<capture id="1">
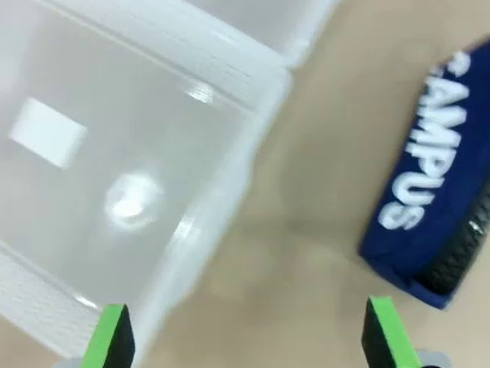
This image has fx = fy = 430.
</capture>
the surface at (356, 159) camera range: 32.6cm
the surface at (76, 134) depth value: 30.4cm
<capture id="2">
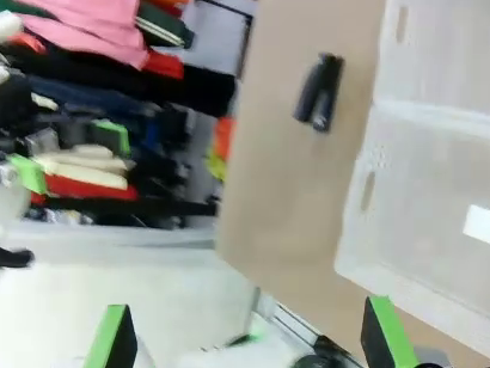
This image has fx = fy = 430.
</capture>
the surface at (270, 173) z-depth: 78.8cm
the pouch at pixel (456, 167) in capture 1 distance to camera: 26.1cm
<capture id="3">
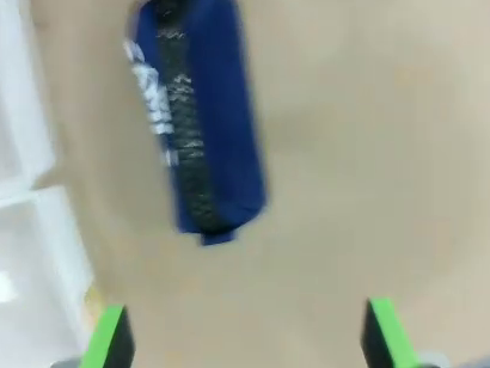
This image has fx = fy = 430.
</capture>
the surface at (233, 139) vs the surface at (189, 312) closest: the surface at (233, 139)
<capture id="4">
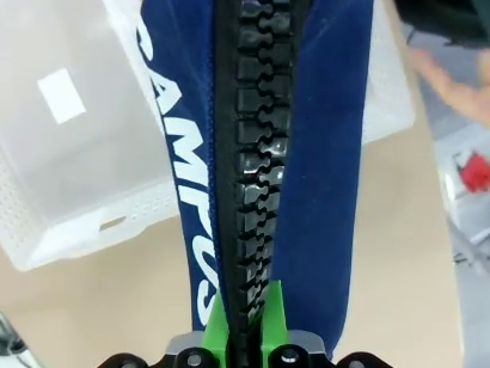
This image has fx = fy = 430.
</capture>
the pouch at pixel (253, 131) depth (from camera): 9.8cm
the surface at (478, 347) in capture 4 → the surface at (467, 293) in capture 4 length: 40.9cm
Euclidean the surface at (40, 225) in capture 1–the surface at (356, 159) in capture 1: 24.5cm
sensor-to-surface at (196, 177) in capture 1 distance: 31.0cm
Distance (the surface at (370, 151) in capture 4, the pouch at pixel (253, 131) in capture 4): 39.1cm
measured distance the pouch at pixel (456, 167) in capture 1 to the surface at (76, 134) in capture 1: 26.9cm
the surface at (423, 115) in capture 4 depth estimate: 45.4cm
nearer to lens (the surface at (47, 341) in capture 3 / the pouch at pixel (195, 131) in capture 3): the pouch at pixel (195, 131) in capture 3
